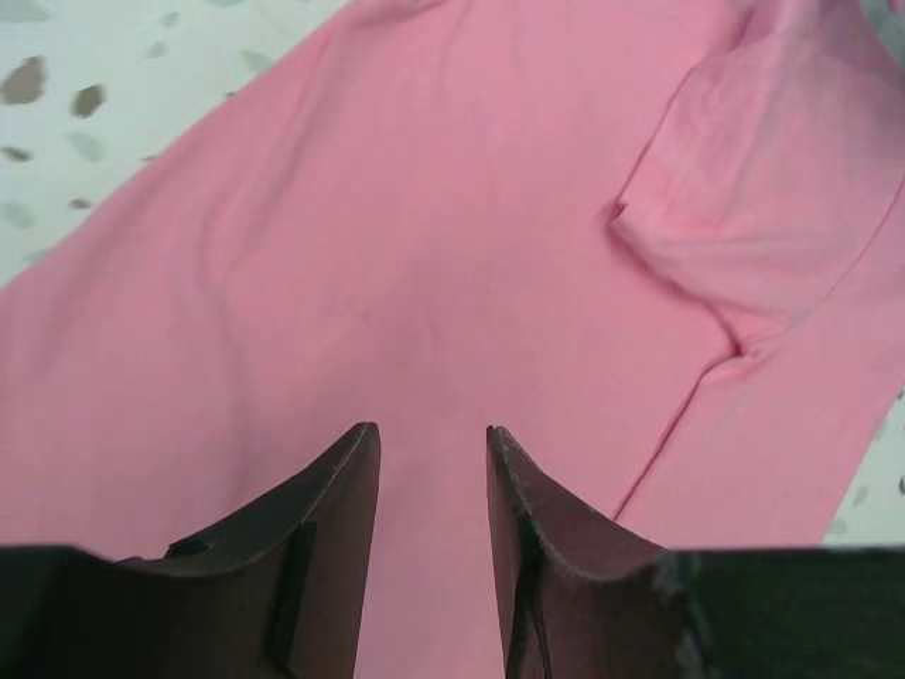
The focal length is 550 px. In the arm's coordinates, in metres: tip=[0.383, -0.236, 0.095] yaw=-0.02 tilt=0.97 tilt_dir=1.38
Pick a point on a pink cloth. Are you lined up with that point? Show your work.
Pink cloth: pixel (378, 239)
Going straight down, the gripper lands at: (388, 422)
Error right in the image ≈ -0.007 m
Error up in the image ≈ 0.077 m
Image right, in the arm's axes = (cos(yaw), sin(yaw)) = (cos(-0.02), sin(-0.02)) = (1.000, -0.020)
Image up, in the arm's axes = (-sin(yaw), cos(yaw)) = (0.020, 1.000)
Move = error right · image right + error up · image up = -0.007 · (1.000, -0.020) + 0.077 · (0.020, 1.000) = (-0.005, 0.077) m
Goal = tip + move = (0.383, -0.236) + (-0.005, 0.077) = (0.378, -0.159) m
Distance to move = √((-0.005)² + 0.077²) = 0.077 m
Lined up (within 0.02 m)? 0.077 ≥ 0.02, so no
